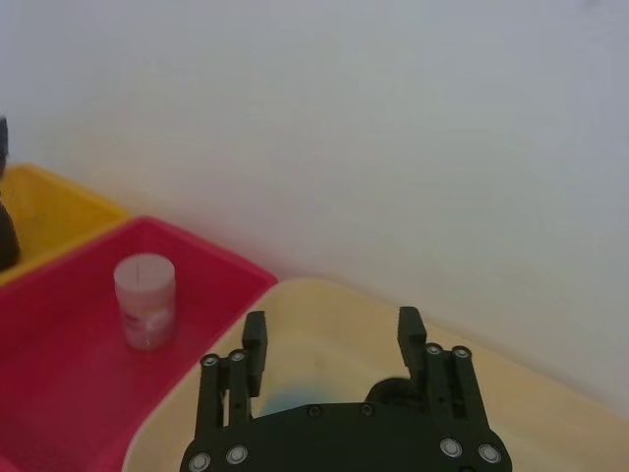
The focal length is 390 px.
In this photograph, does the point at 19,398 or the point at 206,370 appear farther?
the point at 19,398

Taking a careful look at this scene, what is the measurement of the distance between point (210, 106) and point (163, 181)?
12.0 centimetres

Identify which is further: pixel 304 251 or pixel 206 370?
pixel 304 251

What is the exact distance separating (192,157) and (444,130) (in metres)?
0.240

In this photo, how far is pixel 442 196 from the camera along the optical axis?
0.980 feet

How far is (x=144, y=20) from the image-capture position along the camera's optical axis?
1.109 ft

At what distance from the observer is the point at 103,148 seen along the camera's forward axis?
0.448m

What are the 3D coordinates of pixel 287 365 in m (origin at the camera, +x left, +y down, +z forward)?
(0.023, 0.119, 0.356)

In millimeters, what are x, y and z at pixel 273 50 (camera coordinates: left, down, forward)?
(30, -144, 299)

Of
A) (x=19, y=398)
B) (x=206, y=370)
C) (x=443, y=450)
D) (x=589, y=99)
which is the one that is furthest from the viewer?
(x=19, y=398)

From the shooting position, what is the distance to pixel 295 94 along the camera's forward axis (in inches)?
12.16

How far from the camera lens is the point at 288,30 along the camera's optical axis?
11.33 inches

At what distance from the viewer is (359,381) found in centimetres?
35.7

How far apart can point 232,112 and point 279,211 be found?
9.9 cm

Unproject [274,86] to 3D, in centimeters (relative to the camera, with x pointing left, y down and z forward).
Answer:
(3.0, -12.1, 31.2)

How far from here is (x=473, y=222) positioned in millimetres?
298

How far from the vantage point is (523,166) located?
26.5 cm

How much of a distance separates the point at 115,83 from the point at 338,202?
26.1cm

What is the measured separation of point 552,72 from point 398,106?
9.7cm

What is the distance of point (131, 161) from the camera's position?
0.435 m

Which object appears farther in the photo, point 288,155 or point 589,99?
point 288,155

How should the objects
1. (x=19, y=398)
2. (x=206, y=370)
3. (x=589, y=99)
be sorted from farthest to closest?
1. (x=19, y=398)
2. (x=589, y=99)
3. (x=206, y=370)

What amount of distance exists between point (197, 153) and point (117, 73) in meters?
0.115
